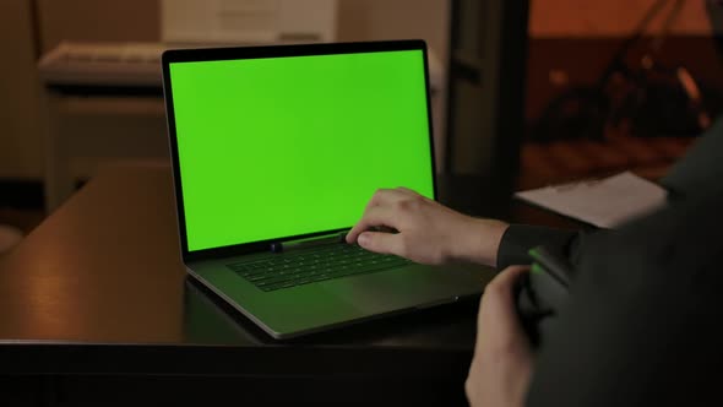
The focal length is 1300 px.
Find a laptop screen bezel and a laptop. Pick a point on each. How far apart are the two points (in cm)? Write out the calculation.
Laptop screen bezel: pixel (260, 54), depth ≈ 166.4 cm
Laptop: pixel (302, 178), depth ≈ 170.5 cm
Gap in the image plane ≈ 16.6 cm
Depth gap = 170.5 - 166.4 = 4.1 cm
Total distance = √(gap in the image plane² + depth gap²) = √(16.6² + 4.1²) = 17.1 cm
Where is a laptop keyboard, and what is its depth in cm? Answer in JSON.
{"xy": [314, 266], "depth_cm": 161.7}
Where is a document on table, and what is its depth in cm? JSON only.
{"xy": [601, 199], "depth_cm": 193.3}
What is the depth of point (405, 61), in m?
1.773
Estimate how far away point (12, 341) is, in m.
1.431
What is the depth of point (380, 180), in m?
1.765
